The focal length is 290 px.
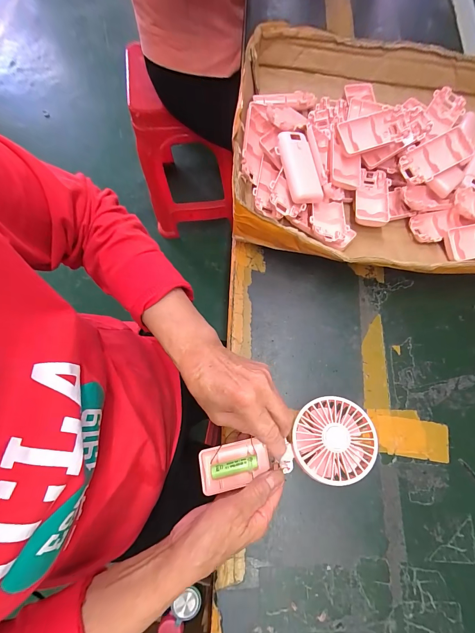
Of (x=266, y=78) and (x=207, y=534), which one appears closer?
(x=207, y=534)

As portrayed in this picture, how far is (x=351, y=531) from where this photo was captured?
275mm

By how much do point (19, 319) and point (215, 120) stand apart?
0.901 meters

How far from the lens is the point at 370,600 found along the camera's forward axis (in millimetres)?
251

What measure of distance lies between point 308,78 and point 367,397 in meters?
0.507

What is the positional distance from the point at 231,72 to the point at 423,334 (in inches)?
27.29

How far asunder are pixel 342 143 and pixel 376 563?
20.04 inches

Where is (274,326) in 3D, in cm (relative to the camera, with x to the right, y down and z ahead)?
(5.2, 1.7, 37.1)

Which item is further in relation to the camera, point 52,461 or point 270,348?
point 270,348

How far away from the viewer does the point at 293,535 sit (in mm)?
280

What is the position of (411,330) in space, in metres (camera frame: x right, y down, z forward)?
(0.233, 0.022, 0.357)

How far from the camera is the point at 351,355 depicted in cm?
35.1

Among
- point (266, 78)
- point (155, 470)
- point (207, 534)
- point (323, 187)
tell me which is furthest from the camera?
point (266, 78)

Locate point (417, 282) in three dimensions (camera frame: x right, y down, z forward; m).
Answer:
(0.252, -0.042, 0.381)

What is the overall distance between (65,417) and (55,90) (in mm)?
1730

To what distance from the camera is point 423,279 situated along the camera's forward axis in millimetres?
381

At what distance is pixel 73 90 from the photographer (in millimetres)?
1456

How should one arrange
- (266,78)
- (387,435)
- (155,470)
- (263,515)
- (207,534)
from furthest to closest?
1. (266,78)
2. (155,470)
3. (387,435)
4. (263,515)
5. (207,534)

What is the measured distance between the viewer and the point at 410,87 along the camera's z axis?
1.559ft

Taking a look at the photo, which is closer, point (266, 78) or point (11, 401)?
point (11, 401)

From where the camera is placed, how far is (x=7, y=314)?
214 millimetres

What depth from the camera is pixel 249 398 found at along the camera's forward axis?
246 mm

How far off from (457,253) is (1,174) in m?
0.481
